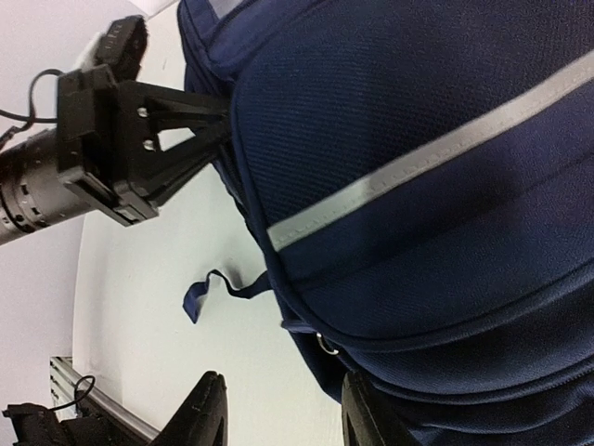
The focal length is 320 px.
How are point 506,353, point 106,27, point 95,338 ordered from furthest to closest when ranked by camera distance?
1. point 106,27
2. point 95,338
3. point 506,353

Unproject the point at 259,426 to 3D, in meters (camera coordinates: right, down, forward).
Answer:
(-0.028, 0.180, 0.246)

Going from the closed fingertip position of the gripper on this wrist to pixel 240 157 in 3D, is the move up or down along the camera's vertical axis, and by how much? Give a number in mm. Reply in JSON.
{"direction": "up", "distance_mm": 83}

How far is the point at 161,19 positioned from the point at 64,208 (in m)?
0.569

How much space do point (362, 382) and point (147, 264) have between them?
342 mm

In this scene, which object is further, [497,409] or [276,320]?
[276,320]

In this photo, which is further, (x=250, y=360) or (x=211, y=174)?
(x=211, y=174)

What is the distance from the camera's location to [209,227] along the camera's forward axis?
1.052 feet

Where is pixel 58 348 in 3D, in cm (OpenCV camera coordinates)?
(-42.0, 22.6, 44.3)

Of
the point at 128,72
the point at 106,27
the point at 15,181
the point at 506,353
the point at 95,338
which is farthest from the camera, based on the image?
the point at 106,27

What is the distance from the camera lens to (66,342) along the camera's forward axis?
1.496ft

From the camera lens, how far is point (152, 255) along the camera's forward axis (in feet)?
1.182

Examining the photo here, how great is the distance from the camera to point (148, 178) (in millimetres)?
150

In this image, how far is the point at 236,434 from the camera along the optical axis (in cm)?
25.6

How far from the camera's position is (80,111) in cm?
12.2

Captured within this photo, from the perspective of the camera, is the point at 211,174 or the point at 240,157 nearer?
the point at 240,157

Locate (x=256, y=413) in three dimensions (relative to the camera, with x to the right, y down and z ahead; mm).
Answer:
(-30, 170, 251)

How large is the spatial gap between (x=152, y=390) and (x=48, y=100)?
0.505 m

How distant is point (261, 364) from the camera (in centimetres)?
25.9

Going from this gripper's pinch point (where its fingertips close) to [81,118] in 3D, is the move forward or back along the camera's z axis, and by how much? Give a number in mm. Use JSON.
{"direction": "forward", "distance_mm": 28}

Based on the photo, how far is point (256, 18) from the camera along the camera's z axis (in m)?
0.171

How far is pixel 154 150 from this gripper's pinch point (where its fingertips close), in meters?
0.130

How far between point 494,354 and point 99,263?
1.610 ft

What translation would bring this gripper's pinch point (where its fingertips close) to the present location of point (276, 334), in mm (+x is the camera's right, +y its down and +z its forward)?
(-14, 41, 164)

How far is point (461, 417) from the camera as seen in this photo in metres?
0.118

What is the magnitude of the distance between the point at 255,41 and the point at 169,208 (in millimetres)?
243
